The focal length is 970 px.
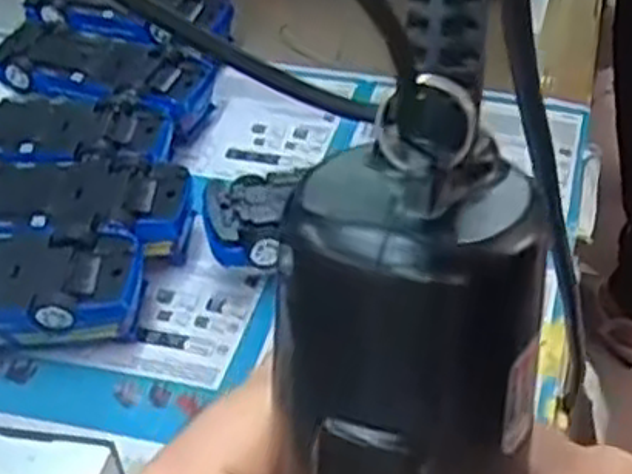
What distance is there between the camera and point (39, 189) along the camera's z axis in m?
0.519

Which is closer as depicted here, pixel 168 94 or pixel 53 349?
pixel 53 349

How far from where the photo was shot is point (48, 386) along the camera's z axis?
0.474 meters

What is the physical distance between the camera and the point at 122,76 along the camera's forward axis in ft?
1.928

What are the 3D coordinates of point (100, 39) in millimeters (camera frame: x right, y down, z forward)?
(-135, -125, 630)

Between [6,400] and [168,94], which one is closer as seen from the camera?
[6,400]

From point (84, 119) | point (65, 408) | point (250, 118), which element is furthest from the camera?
point (250, 118)

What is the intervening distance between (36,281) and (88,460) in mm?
147

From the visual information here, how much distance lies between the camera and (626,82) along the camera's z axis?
123.1cm

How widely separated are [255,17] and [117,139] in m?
0.293

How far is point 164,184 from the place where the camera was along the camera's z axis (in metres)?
0.512

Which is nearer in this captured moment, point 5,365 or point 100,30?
point 5,365

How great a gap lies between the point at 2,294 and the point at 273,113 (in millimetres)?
215

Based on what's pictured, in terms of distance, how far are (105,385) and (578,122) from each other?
32.2cm

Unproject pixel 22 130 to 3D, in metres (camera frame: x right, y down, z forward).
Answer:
(-0.160, -0.059, 0.554)

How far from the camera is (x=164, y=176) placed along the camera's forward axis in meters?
0.514

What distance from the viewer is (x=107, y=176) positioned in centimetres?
51.7

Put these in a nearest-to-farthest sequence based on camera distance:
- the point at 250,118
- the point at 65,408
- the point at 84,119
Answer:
the point at 65,408 → the point at 84,119 → the point at 250,118

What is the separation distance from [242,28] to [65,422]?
432mm

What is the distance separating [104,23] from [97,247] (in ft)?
0.744

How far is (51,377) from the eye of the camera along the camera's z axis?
1.568 ft

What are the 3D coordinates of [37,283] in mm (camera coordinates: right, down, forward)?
(-128, 21, 469)

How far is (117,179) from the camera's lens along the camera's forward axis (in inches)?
20.17
